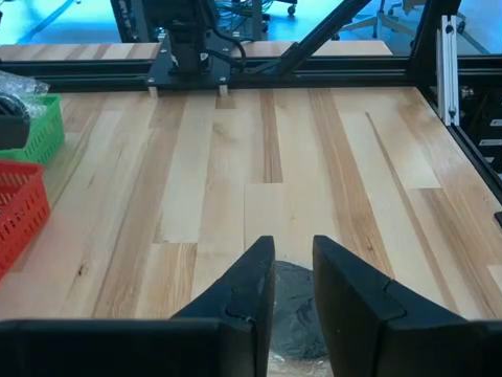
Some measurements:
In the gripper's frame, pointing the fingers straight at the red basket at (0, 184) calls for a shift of 27.6 cm left and 5.1 cm down.
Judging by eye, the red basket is 33.3 cm from the camera.
